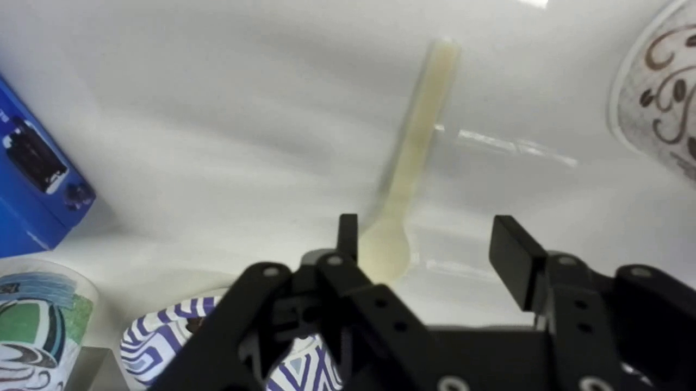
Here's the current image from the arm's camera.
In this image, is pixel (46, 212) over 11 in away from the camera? no
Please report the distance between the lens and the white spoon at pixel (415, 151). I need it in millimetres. 195 mm or so.
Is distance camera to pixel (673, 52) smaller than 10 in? yes
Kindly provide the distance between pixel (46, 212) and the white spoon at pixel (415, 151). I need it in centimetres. Roughly 17.1 cm.
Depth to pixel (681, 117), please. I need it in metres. Roughly 0.144 m.
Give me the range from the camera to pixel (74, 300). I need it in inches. That's 9.6 in.
